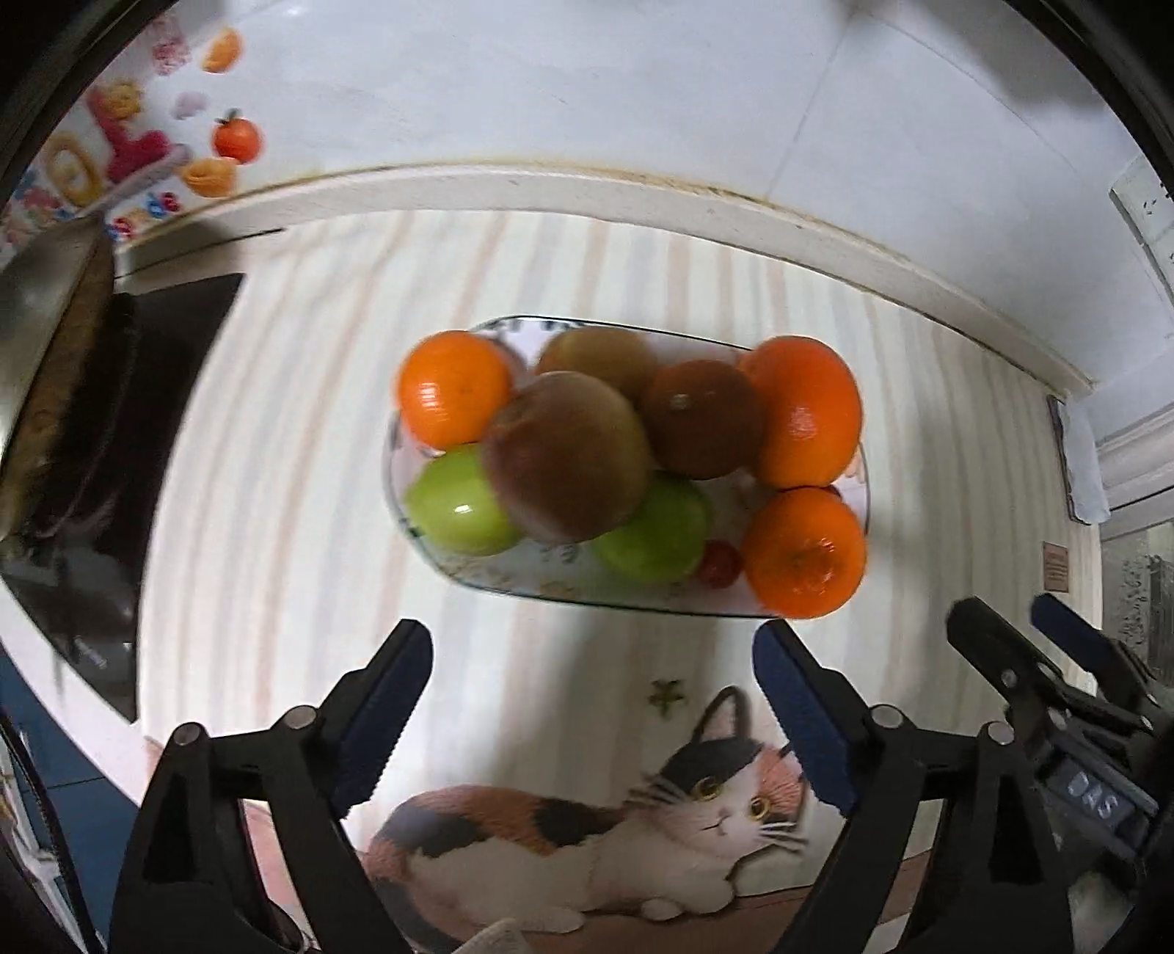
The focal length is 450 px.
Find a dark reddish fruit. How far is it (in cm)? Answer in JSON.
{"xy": [719, 571], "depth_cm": 21.8}
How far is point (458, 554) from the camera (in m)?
0.20
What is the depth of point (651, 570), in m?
0.20
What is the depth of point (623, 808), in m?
0.21
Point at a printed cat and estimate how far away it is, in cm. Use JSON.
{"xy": [486, 853], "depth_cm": 19.4}
